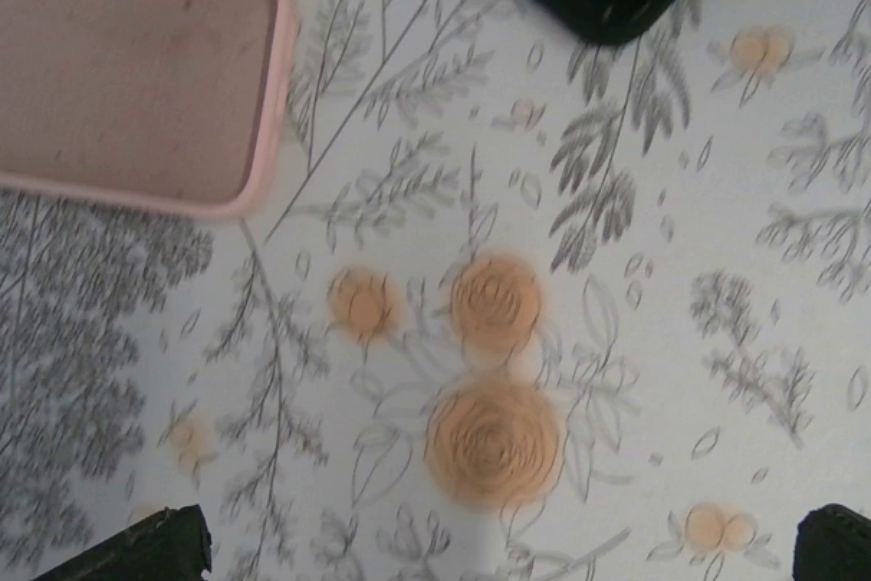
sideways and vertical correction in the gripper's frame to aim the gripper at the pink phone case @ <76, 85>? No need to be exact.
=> left 13 cm; up 6 cm
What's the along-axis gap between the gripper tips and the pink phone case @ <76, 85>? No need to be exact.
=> approximately 12 cm
